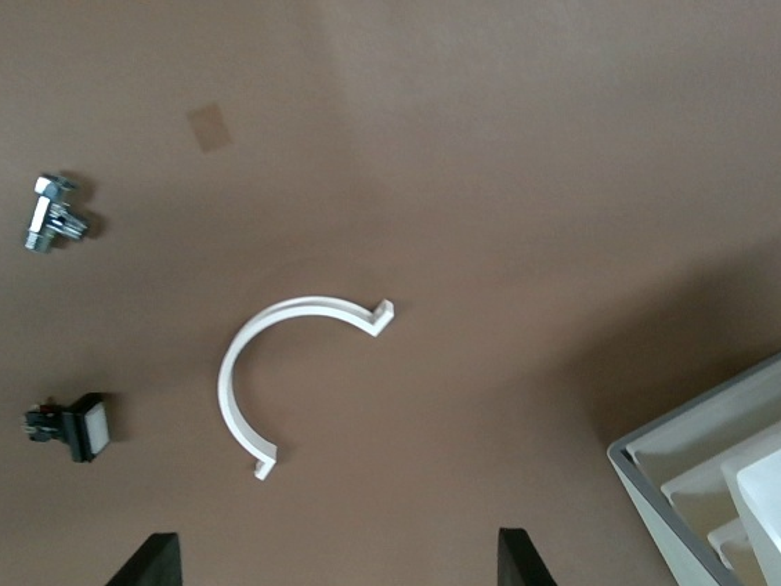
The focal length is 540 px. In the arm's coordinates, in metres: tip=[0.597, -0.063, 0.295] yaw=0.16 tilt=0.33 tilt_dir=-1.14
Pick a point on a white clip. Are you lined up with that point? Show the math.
White clip: pixel (232, 382)
Spot straight below the gripper: (328, 271)
Gap right in the picture ~ -0.087 m
Gap up in the picture ~ -0.094 m
Picture right, in the arm's axes = (cos(yaw), sin(yaw)) = (cos(0.16), sin(0.16)) = (0.987, 0.159)
Picture up, in the arm's axes = (-sin(yaw), cos(yaw)) = (-0.159, 0.987)
Move = gap right * picture right + gap up * picture up = -0.087 * (0.987, 0.159) + (-0.094) * (-0.159, 0.987) = (-0.071, -0.107) m
New position = tip + move = (0.597, -0.063) + (-0.071, -0.107) = (0.526, -0.170) m
Length of the move = sqrt((-0.071)**2 + (-0.107)**2) = 0.128 m
Lined up (within 0.02 m)? 0.128 >= 0.02, so no
